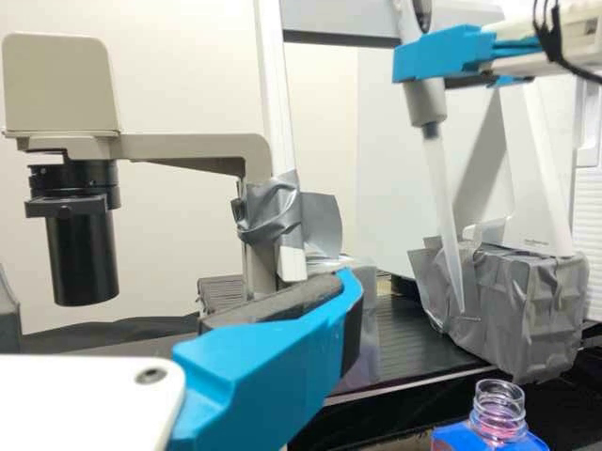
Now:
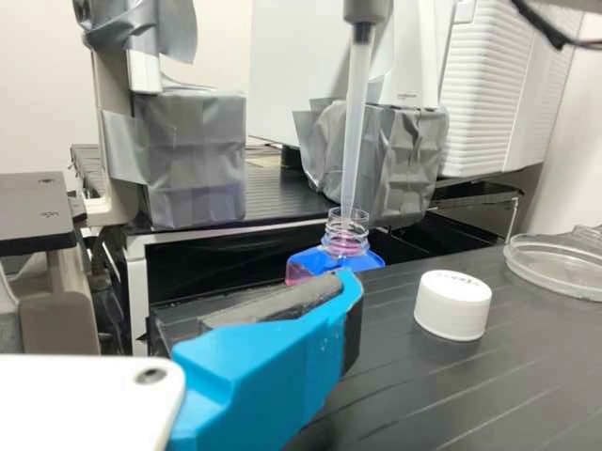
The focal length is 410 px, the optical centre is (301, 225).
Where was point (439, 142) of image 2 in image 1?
[581, 286]
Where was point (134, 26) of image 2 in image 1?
[285, 227]
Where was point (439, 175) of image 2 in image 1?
[585, 318]
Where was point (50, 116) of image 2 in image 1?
[178, 246]
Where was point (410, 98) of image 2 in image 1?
[541, 245]
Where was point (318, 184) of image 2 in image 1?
[442, 326]
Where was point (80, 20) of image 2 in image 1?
[237, 219]
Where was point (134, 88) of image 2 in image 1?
[284, 279]
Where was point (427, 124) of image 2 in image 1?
[565, 272]
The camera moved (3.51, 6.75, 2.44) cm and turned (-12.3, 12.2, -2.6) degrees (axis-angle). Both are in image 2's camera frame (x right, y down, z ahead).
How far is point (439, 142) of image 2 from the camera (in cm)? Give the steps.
Match in image 1: (581, 286)
Lens distortion: small
Corrected for the turn = (581, 286) rotated by (12.3, -12.2, 2.6) degrees = (465, 205)
Parallax in y = 205 - 142 = 63 px
Pixels from centre = 205 - 225 = -20 px
Depth = (focal length * move down - pixels from centre * move ahead) / parallax = (410 * 6.75 - (-20) * 2.44) / 63 = (2767.5 - (-48.8)) / 63 = 2816.3 / 63 = 44.7 cm
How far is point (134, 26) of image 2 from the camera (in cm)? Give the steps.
Match in image 1: (285, 227)
Lens distortion: small
Corrected for the turn = (285, 227) rotated by (12.3, -12.2, 2.6) degrees = (196, 133)
Parallax in y = 133 - 26 = 107 px
Pixels from centre = 133 - 225 = -92 px
Depth = (focal length * move down - pixels from centre * move ahead) / parallax = (410 * 6.75 - (-92) * 2.44) / 107 = (2767.5 - (-224.48)) / 107 = 2991.98 / 107 = 28.0 cm
